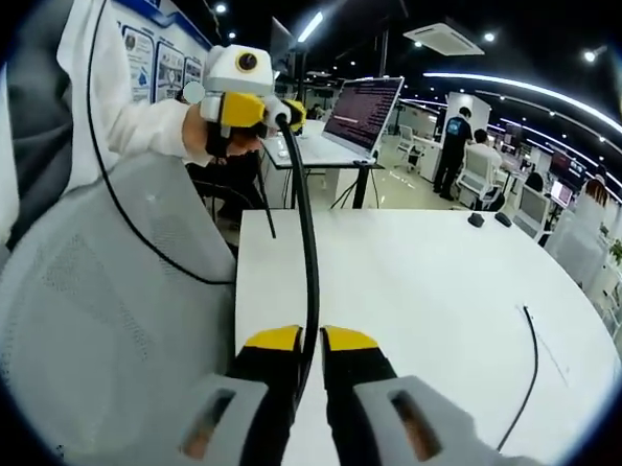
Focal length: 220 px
Query: Which object has the greater depth, point (439, 79) or point (464, 242)?
Result: point (439, 79)
Query: depth check: point (411, 138) vs point (132, 224), which is farther
Result: point (411, 138)
Query: Distance between point (132, 224) and point (439, 79) please
Use centimetres. A rough figure will do. Say it as you would aloud.
Result: six hundred fifty-two centimetres
Query: What depth does the camera see point (381, 86) at (centimetres)? A rough figure will do. Say it as you would aloud.
Result: fifty centimetres
Query: What's the depth to point (416, 342) (centimetres)? A rough figure will do. Say it as you would aloud.
Result: twenty-eight centimetres
Query: Check: point (163, 249) nearer than 13 centimetres to camera? (Y/N)
Result: N
